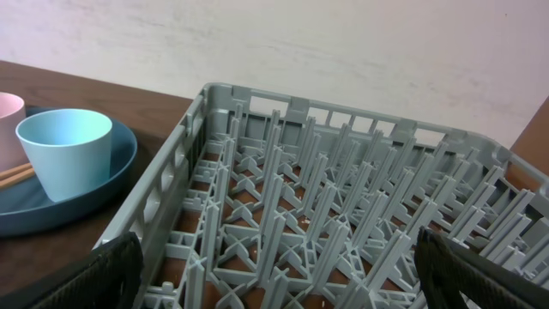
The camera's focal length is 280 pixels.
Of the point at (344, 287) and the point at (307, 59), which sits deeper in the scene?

The point at (307, 59).

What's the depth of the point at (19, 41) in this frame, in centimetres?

55.8 cm.

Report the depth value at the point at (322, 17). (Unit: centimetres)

51.5 cm.

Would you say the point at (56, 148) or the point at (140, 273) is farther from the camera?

The point at (56, 148).

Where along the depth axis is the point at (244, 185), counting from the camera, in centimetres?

37.0 cm.

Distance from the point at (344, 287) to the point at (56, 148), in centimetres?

29.0 cm.

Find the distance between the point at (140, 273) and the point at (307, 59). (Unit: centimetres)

52.2 cm.

